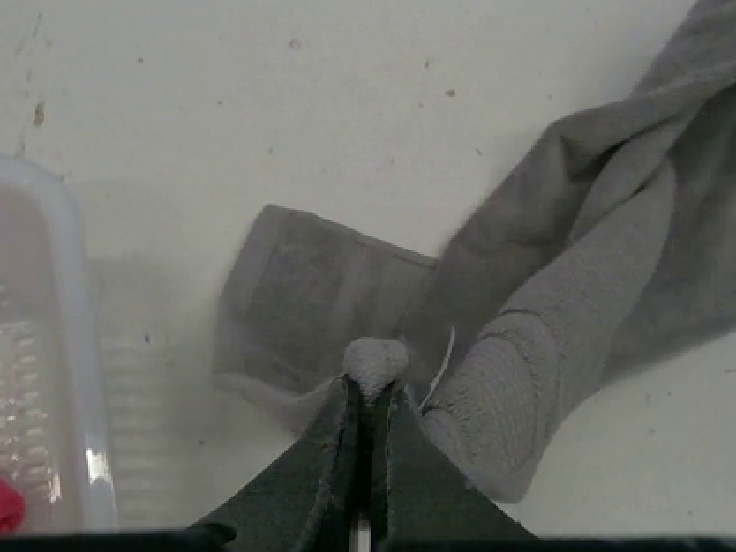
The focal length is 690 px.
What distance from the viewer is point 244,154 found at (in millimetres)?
424

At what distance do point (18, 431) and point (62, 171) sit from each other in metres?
0.148

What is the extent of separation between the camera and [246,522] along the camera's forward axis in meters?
0.077

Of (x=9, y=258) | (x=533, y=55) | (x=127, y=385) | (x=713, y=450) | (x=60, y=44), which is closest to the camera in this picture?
(x=9, y=258)

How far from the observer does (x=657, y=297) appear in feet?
1.341

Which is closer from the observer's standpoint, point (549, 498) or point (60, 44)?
point (549, 498)

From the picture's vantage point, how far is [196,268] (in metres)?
0.394

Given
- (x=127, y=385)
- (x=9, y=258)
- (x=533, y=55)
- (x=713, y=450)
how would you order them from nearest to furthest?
(x=9, y=258), (x=127, y=385), (x=713, y=450), (x=533, y=55)

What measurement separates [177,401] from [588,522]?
0.231 m

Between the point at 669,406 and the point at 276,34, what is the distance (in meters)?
0.344

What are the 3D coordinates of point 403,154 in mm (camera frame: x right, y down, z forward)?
(23, -77, 438)

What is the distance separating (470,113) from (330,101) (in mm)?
93

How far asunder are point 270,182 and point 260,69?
83 millimetres

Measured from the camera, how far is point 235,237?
0.404m

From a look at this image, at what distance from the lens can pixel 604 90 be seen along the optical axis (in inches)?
18.82

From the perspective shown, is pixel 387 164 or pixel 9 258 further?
pixel 387 164

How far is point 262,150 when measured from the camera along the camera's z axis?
42.7 cm

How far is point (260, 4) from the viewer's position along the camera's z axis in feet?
1.533

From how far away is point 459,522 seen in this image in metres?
0.076

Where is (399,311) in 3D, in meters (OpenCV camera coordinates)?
(0.019, 0.020, 0.396)

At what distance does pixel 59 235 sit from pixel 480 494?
249 millimetres

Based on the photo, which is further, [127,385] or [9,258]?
[127,385]

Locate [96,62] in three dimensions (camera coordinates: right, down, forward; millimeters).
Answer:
(-168, -132, 435)
